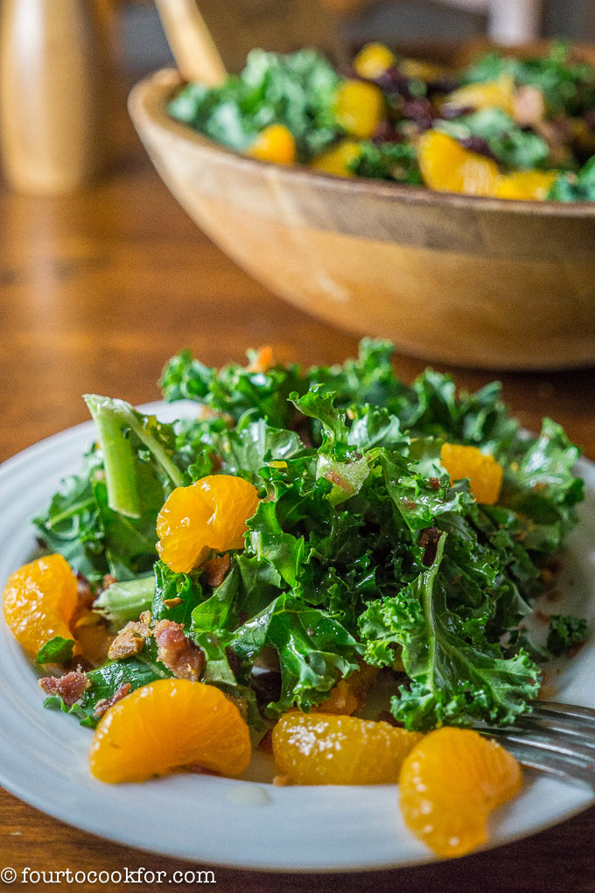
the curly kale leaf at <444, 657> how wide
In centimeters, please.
4 cm.
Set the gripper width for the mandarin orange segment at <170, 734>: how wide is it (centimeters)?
2 cm.
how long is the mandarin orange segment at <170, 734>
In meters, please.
0.04 m.
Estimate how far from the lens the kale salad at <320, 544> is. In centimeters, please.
35 cm.
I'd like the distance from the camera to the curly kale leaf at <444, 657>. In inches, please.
13 in.
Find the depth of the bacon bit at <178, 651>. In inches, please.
14 in.
